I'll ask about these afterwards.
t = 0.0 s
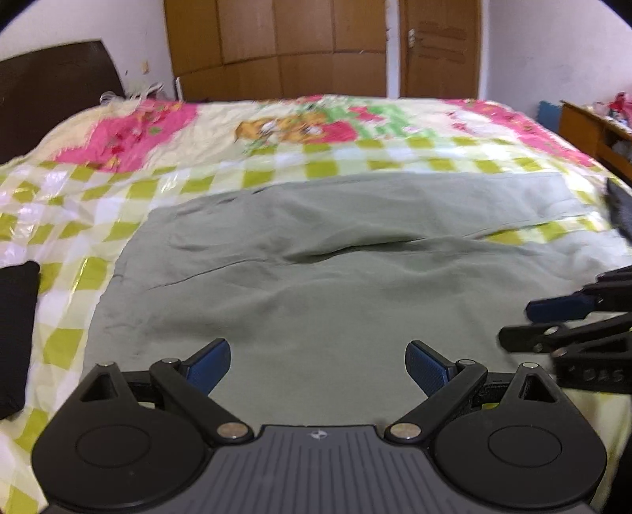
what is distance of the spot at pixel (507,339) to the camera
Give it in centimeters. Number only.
19.4
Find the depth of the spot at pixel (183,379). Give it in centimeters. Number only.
7.9
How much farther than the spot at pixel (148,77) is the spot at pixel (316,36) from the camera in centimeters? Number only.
24.9
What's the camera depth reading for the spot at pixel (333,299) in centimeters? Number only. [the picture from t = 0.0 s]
25.6
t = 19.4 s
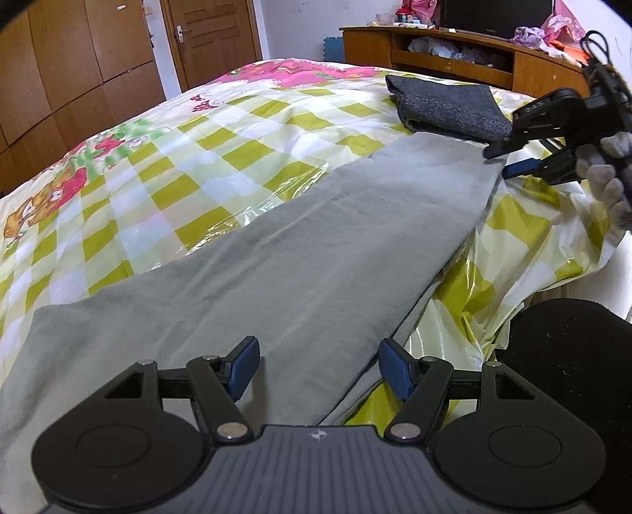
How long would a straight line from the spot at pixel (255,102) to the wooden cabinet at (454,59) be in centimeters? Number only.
95.9
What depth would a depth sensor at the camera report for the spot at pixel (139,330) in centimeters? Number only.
18.5
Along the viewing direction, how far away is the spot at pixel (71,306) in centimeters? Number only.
19.9
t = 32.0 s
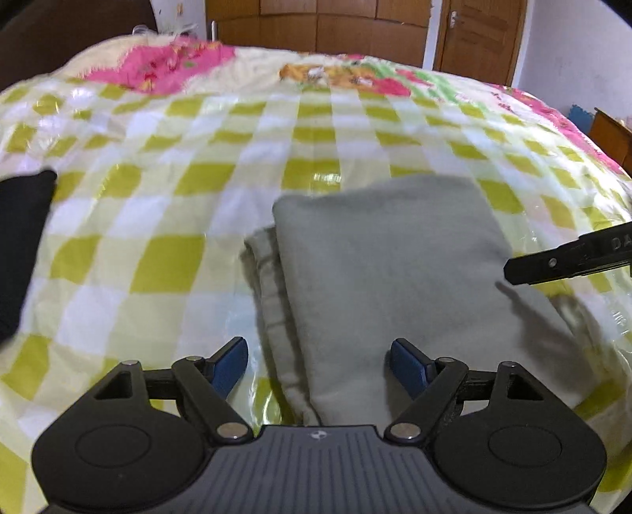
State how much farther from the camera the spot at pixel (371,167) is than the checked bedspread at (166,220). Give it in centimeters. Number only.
5.6
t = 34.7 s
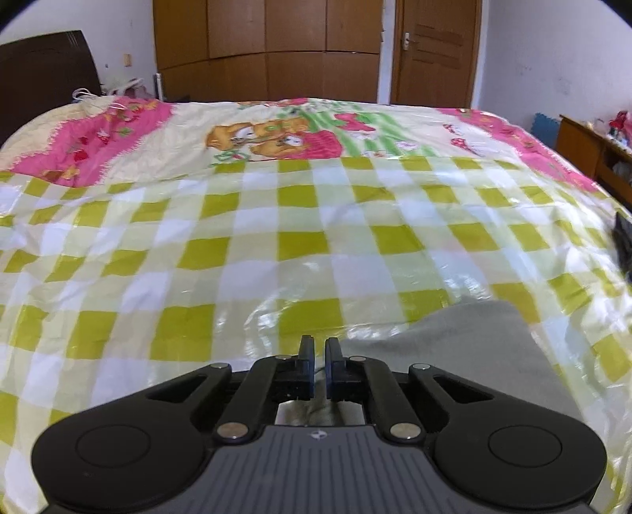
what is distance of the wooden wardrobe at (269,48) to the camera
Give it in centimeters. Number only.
159.6
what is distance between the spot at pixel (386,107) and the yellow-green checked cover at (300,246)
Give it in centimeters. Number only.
90.4
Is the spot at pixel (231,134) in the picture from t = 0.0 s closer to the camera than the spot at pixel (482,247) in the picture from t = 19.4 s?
No.
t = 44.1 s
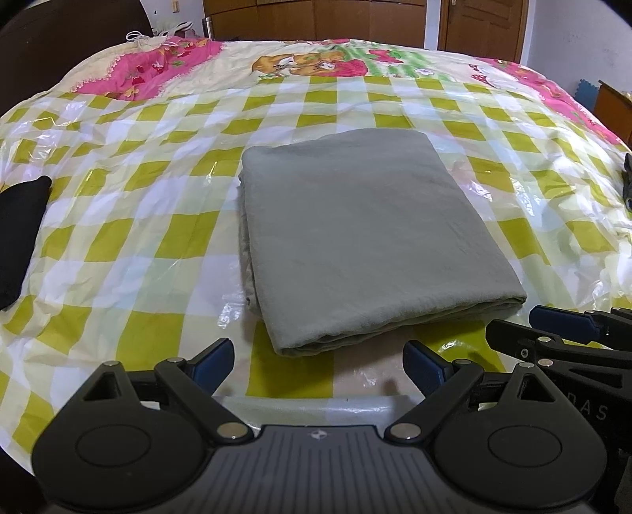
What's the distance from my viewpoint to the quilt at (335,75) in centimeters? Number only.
53.5
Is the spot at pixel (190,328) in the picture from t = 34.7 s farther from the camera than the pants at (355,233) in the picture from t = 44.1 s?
Yes.
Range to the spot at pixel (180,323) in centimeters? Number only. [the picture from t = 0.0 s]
24.2
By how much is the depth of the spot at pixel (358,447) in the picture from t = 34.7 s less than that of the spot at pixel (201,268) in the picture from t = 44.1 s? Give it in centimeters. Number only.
17.1
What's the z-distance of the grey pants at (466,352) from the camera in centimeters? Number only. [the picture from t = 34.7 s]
19.6
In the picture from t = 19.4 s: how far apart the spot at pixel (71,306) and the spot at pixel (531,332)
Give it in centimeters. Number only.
36.9
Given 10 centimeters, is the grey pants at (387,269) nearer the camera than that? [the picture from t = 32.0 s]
No.
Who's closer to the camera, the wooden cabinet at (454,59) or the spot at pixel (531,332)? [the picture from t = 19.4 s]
spot at pixel (531,332)
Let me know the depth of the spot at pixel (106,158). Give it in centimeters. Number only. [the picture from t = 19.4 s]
46.4
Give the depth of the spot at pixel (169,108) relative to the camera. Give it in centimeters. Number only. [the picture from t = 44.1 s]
45.6
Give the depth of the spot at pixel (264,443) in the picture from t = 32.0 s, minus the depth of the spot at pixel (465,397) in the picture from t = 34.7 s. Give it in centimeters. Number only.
-2.1
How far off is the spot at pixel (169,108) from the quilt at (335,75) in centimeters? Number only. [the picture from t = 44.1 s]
35.6
